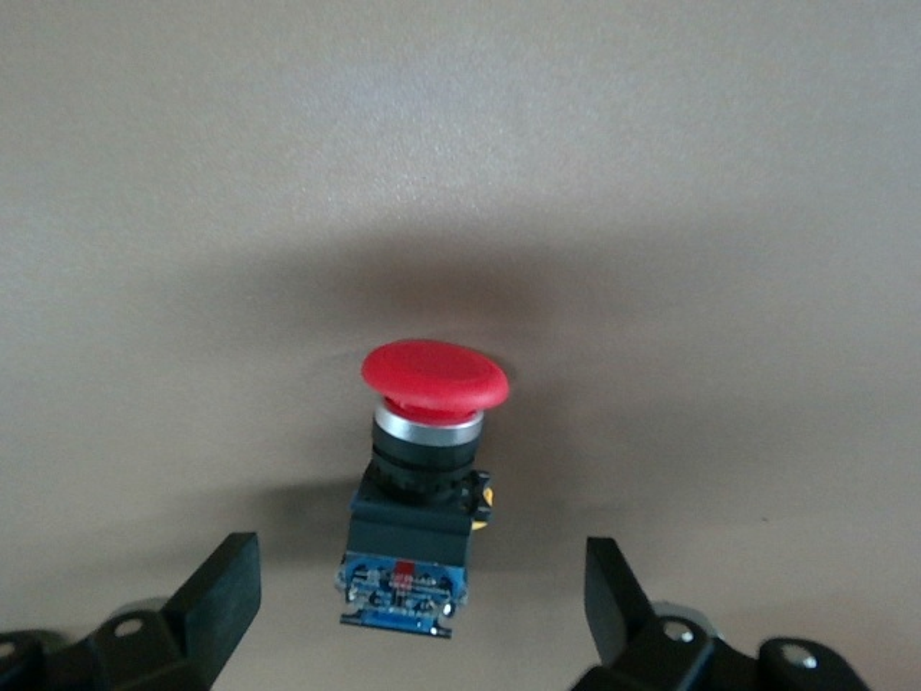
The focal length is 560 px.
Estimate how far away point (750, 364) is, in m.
0.166
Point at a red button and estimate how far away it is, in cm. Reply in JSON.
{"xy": [433, 382], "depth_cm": 14.5}
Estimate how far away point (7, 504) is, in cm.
17.9
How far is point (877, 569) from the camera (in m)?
0.182
